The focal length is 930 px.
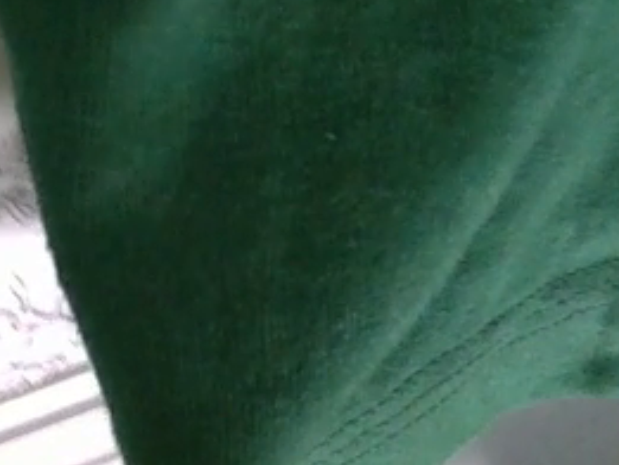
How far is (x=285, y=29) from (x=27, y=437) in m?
0.11

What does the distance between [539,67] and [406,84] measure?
0.061 feet

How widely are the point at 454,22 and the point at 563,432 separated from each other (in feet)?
1.08

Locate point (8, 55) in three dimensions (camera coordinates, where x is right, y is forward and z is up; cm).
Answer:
(-3.0, 9.0, 1.8)

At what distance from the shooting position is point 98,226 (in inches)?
3.89

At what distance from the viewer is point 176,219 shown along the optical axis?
10.2 centimetres

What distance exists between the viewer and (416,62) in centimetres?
11.4

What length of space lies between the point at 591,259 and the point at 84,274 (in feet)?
0.35

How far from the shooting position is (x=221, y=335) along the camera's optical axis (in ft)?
0.33

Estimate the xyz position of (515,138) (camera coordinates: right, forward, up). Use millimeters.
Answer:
(26, 127, 12)

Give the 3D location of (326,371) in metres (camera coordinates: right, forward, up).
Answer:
(0.002, 0.109, -0.016)

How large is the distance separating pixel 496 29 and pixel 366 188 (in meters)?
0.03

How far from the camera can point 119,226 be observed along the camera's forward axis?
0.10 metres

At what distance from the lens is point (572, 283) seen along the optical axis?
0.18 m

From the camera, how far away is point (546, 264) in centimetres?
16.8

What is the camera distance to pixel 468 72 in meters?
0.12

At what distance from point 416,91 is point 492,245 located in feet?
0.15

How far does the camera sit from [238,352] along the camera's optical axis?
102 mm
